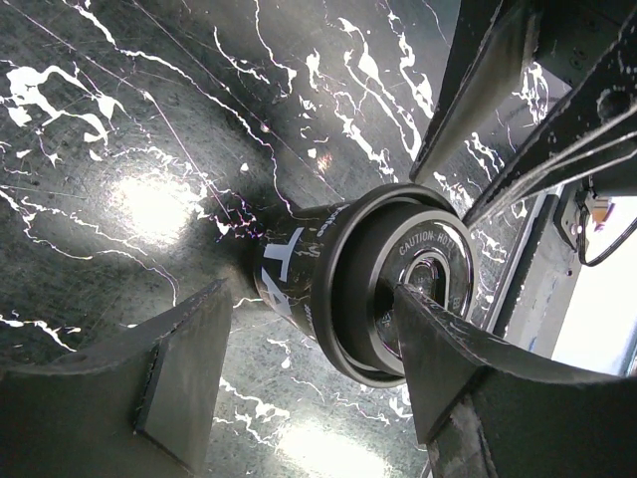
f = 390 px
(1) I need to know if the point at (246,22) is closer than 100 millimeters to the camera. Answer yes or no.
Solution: no
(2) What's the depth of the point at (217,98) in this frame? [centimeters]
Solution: Around 21.1 centimeters.
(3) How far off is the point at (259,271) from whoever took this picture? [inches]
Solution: It's about 8.4 inches away.
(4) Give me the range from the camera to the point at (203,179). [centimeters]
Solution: That's 21.0 centimeters.
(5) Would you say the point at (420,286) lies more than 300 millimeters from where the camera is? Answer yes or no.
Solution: no
